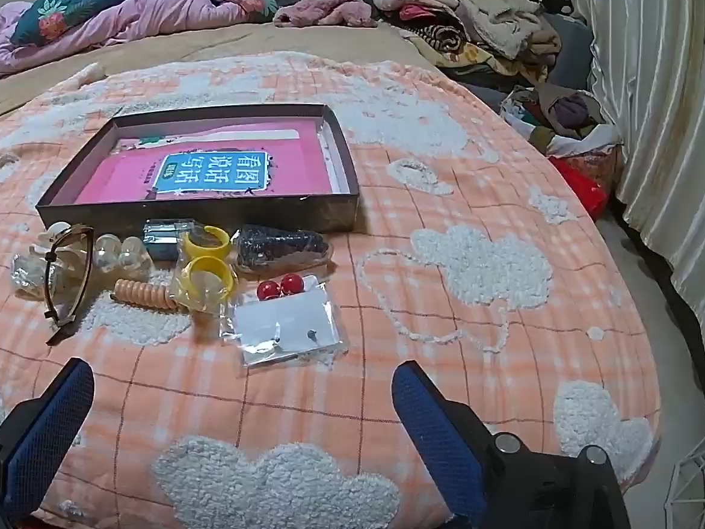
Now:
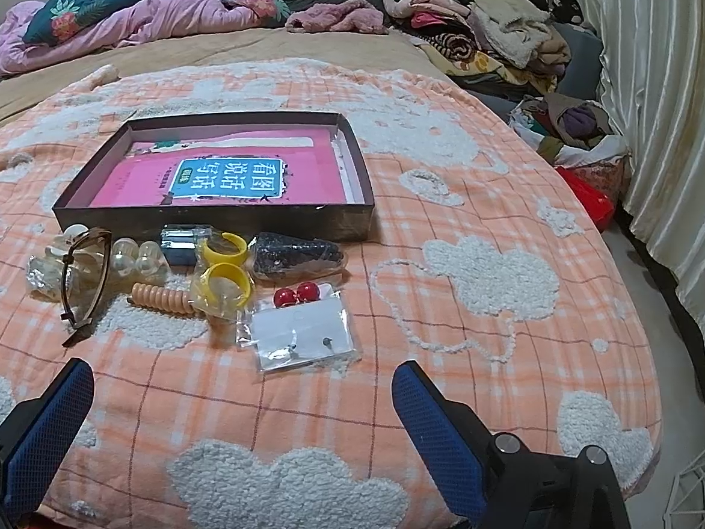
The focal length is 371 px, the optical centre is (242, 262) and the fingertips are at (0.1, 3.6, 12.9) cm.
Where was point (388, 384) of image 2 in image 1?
[379, 378]
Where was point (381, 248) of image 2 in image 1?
[368, 238]
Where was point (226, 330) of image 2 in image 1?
[210, 324]
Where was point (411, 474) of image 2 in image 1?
[402, 469]
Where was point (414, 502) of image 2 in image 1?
[407, 497]
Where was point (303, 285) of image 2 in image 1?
[287, 277]
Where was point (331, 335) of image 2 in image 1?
[316, 327]
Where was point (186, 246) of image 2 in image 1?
[168, 241]
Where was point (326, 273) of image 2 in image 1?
[311, 264]
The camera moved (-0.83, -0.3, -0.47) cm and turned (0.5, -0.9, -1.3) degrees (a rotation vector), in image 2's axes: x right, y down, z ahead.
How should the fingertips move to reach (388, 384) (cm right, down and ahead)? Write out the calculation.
Same point in image 1: (379, 378)
Lens distortion: too large to triangulate
Depth by eye ≈ 22.3 cm
Right of the camera ≈ 9.7 cm
Down from the camera ≈ 8.1 cm
Offset = (right, down, depth) − fingertips = (9.7, 8.1, 22.3) − (0.1, 3.6, 12.9) = (9.6, 4.5, 9.4) cm
If I closed now, would that point be between the fingertips? no
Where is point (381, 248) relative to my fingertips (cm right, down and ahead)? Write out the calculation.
Same point in image 1: (368, 238)
Lens distortion: small
Without the rotation = (368, 238) rotated by (-0.5, 0.9, 1.3) degrees = (375, 244)
Shift in x = 375 − 381 = -6 px, too small to triangulate
Depth by eye ≈ 31.0 cm
Right of the camera ≈ 12.3 cm
Down from the camera ≈ -1.2 cm
Offset = (right, down, depth) − fingertips = (12.3, -1.2, 31.0) − (0.1, 3.6, 12.9) = (12.2, -4.8, 18.1) cm
If I closed now, would that point be between the fingertips? no
